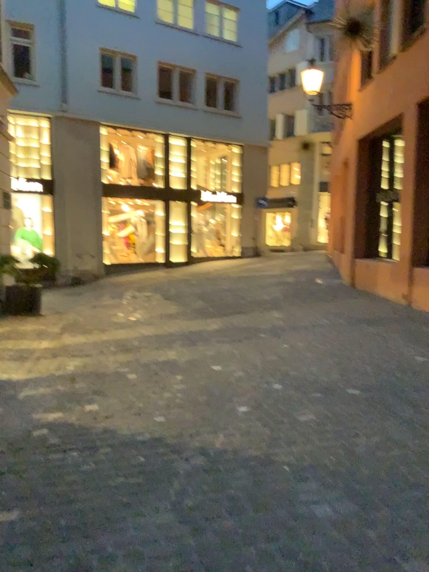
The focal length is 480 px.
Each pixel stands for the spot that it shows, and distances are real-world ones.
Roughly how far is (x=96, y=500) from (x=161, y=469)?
391mm

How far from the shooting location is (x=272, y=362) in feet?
15.1

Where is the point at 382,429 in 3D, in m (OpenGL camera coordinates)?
(1.04, -0.92, -2.92)

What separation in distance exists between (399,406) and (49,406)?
8.33 ft

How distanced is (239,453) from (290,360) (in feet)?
6.71

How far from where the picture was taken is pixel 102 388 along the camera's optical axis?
12.9ft

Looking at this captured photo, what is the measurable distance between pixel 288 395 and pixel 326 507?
1468 mm

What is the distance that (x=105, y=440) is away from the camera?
9.61 ft

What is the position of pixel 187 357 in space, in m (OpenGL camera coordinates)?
(-0.27, -0.80, -4.89)

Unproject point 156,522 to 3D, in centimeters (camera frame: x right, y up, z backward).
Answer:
(-25, -107, -208)

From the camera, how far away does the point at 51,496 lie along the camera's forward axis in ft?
7.66

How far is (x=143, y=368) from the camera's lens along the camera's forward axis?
4527mm

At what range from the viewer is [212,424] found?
10.2 ft

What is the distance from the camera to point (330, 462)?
2.54 metres

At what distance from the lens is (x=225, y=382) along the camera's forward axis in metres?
4.02

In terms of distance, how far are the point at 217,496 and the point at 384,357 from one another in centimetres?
277

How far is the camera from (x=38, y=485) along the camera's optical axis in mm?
2439
